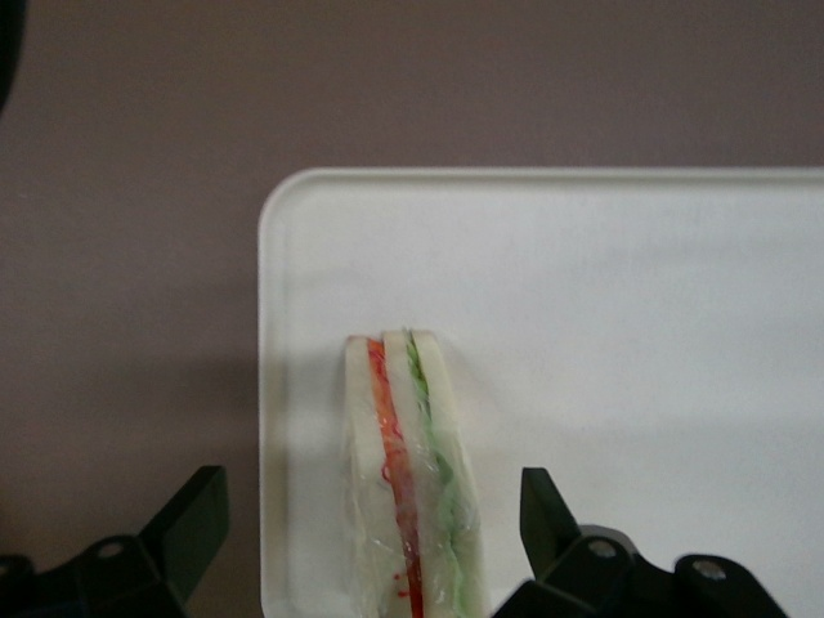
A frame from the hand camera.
Estimate how much forward motion is left before the fingertips draw level with the tray at column 627, row 318. [centimeters]
10.6 cm.
Estimate how much forward motion is left before the fingertips draw level with the sandwich at column 410, row 492. [centimeters]
2.3 cm.
In this wrist-cam shot, is the tray at column 627, row 318 on the left or the right side of the fingers?
Hmm, right.
